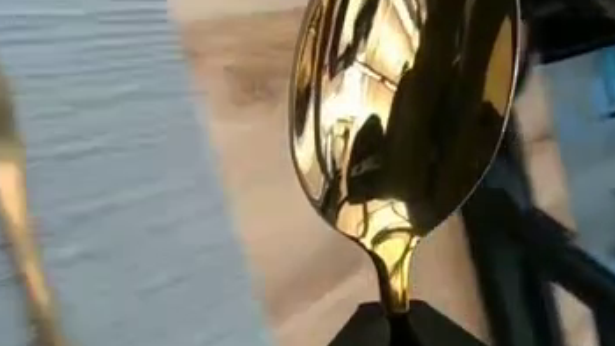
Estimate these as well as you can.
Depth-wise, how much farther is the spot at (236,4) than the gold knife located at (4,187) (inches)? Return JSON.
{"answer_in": 3.1}
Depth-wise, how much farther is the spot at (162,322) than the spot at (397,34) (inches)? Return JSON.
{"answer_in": 4.1}
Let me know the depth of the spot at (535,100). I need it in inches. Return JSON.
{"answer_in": 18.6}
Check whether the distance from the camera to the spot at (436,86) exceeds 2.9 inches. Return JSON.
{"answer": true}
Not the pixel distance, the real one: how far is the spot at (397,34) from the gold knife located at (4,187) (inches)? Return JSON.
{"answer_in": 5.3}
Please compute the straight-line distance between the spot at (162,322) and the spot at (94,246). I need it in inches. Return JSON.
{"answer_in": 1.5}
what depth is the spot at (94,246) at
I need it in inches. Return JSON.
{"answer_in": 7.7}
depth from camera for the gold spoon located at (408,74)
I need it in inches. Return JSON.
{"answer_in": 4.1}
